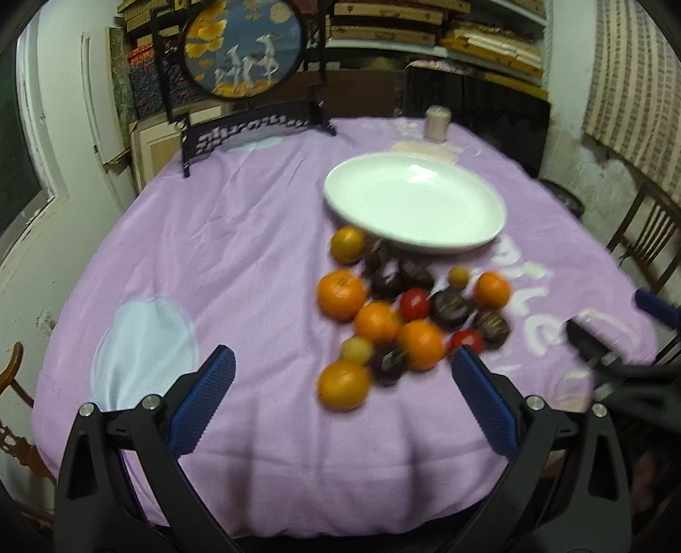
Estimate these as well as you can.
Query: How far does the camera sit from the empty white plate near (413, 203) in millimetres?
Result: 363mm
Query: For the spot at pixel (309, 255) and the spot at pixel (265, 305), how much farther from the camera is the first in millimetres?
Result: 48mm
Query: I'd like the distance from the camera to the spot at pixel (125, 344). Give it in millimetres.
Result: 196mm
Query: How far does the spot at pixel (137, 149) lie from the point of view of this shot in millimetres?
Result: 1028mm
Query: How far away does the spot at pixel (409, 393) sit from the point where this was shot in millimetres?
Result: 185mm
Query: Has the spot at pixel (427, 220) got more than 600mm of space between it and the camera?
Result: No
